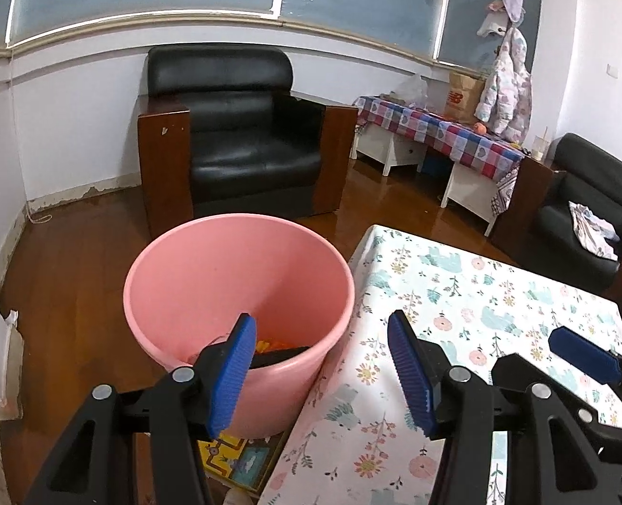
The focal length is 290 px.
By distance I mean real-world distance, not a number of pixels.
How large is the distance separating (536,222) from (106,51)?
2.314 m

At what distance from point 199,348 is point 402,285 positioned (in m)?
0.299

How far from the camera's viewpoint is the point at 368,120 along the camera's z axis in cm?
195.5

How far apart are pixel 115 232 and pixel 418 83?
201.4cm

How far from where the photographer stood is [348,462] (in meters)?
0.173

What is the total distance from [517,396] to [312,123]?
125.9 cm

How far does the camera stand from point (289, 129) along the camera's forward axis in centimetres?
132.1

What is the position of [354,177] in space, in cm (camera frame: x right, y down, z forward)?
(29.5, -51.0, 193.6)

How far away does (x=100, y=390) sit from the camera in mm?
63

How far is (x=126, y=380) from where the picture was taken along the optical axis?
61.9 centimetres

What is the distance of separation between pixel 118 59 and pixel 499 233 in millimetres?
2232

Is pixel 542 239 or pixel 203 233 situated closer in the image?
pixel 203 233

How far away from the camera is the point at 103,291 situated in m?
0.840

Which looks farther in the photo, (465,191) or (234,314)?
(465,191)

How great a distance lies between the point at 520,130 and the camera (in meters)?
1.458

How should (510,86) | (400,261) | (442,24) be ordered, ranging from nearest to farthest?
(400,261)
(510,86)
(442,24)

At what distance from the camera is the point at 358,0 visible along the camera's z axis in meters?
1.427

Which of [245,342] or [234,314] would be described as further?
[234,314]

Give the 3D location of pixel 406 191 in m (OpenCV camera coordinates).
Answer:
(0.632, -0.408, 1.858)

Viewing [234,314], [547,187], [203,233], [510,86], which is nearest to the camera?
[203,233]

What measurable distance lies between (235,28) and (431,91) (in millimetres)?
1846

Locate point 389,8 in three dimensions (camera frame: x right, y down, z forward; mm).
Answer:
(569, -1813, 1559)

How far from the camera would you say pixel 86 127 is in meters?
1.119
